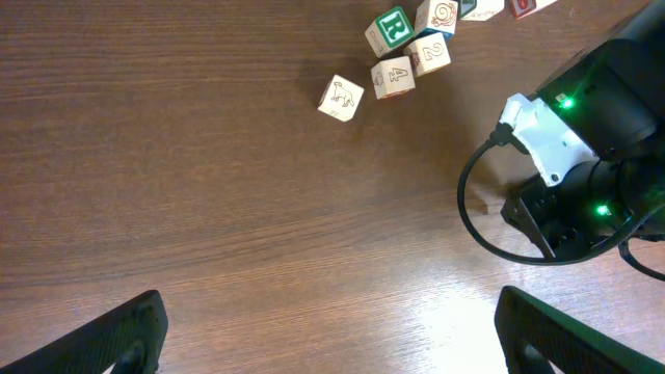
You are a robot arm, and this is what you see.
Question: Which one is less deep in the scene, the spot at pixel [173, 164] or the spot at pixel [461, 306]? Answer in a sentence.
Answer: The spot at pixel [173, 164] is nearer.

Question: Which is closer to the camera if you compare the spot at pixel [569, 351] and the spot at pixel [290, 28]? Answer in a sentence.
Answer: I'd say the spot at pixel [569, 351].

Question: Give the depth of the spot at pixel [302, 45] relative to the camera. Tell me briefly.
Answer: Approximately 324 mm.

Question: Please tell me the depth of the spot at pixel [432, 240] as seen from the camera. Tell me briefly.
Answer: Somewhere near 364 mm.

Question: Estimate depth: the spot at pixel [149, 170]. Tell me briefly.
Answer: About 302 mm from the camera.

